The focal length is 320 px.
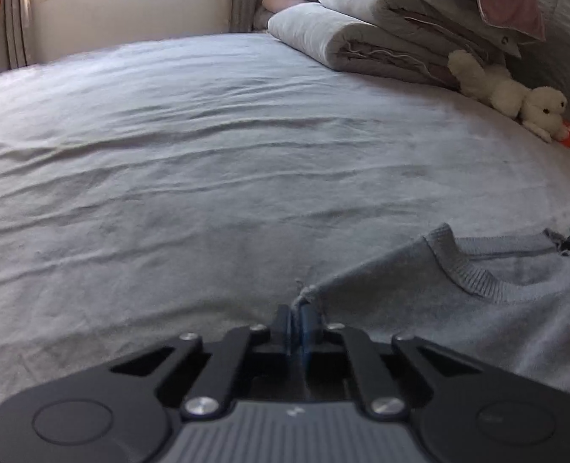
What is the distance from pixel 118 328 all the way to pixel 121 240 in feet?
0.22

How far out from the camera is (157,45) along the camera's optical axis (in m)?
0.90

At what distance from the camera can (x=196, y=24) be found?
5.852 ft

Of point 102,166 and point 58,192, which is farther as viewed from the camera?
point 102,166

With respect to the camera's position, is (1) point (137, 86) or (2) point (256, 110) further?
(1) point (137, 86)

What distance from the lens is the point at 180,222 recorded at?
204 mm

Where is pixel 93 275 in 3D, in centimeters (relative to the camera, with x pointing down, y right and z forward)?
(2.5, -11.3, 16.2)

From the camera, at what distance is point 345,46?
0.59m

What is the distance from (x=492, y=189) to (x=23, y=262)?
0.42 meters

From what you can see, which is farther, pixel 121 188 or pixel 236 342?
pixel 121 188

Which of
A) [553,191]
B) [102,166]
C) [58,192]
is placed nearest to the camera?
[58,192]

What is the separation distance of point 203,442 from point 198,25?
234.9cm

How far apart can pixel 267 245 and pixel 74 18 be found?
2.37m

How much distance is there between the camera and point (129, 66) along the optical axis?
0.62 meters

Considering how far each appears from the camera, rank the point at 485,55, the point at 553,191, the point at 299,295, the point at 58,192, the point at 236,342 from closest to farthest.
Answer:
the point at 236,342, the point at 299,295, the point at 58,192, the point at 553,191, the point at 485,55

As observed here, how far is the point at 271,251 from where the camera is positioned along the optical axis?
0.623ft

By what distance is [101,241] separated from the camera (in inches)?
7.25

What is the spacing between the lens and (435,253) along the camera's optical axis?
0.18 meters

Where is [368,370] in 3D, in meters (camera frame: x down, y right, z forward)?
(0.035, 0.021, 0.072)

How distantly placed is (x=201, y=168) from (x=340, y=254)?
14.1cm

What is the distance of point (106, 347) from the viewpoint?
0.423 feet

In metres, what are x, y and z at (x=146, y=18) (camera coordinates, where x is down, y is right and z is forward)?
(-1.437, -0.942, 1.644)

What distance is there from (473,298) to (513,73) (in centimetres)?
93.0
